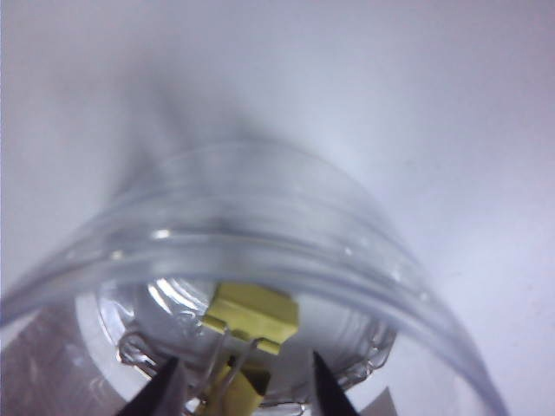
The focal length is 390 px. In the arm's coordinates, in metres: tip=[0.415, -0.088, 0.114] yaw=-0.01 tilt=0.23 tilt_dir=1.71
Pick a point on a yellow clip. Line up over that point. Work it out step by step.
Yellow clip: pixel (253, 316)
Going straight down, the gripper lands at: (254, 324)
Gap right in the picture: about 0.000 m
Gap up in the picture: about 0.002 m
Picture right, in the arm's axes = (cos(yaw), sin(yaw)) = (cos(-0.01), sin(-0.01)) = (1.000, -0.010)
Picture up, in the arm's axes = (-sin(yaw), cos(yaw)) = (0.010, 1.000)
Move = gap right * picture right + gap up * picture up = 0.000 * (1.000, -0.010) + 0.002 * (0.010, 1.000) = (0.000, 0.002) m
New position = tip + move = (0.415, -0.088) + (0.000, 0.002) = (0.415, -0.086) m
Length of the move = sqrt(0.000^2 + 0.002^2) = 0.002 m
Lined up before moving (within 0.02 m)? 0.002 < 0.02, so yes
